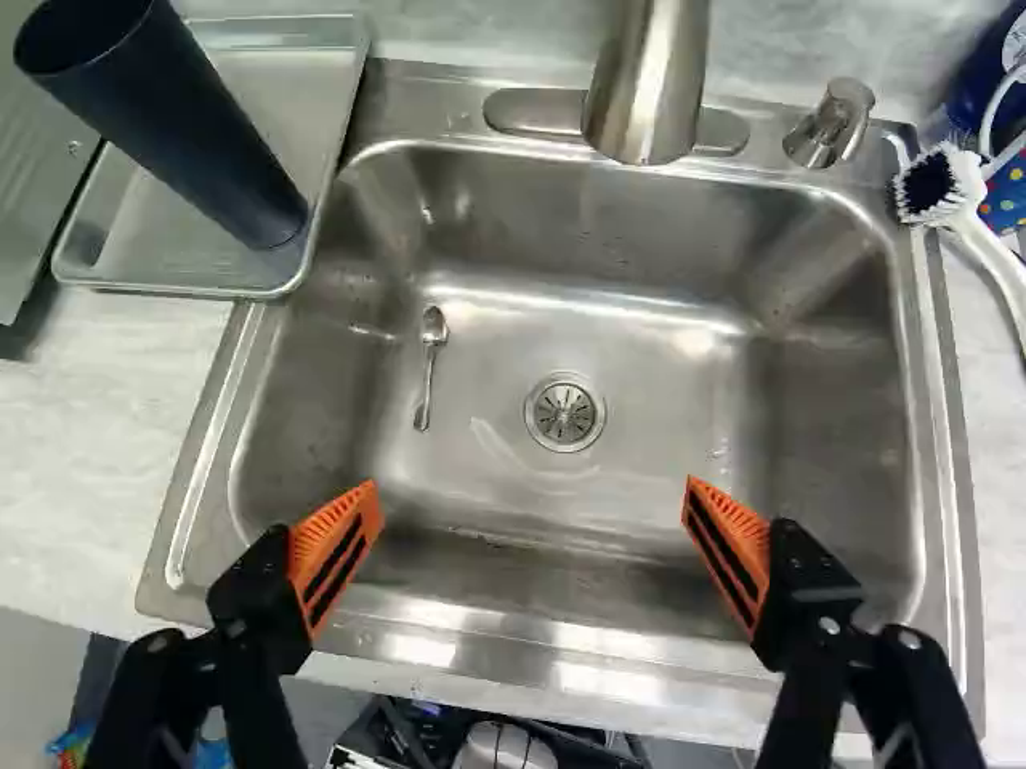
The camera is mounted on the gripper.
Can you tell how far the metal tray seen at (133, 236) is from the camera? Round it. Use a full sentence.
The distance from the camera to the metal tray seen at (133, 236) is 14 in.
In the real world, how wide is the round drain seen at (565, 417)? Round it. Use a full sentence.
The breadth of the round drain seen at (565, 417) is about 4 in.
Nearer to camera: the round drain seen at (565, 417), or the black cup seen at (122, 63)? Use a full sentence.
Comparing how far the round drain seen at (565, 417) and the black cup seen at (122, 63) are from the camera, the nearer is the black cup.
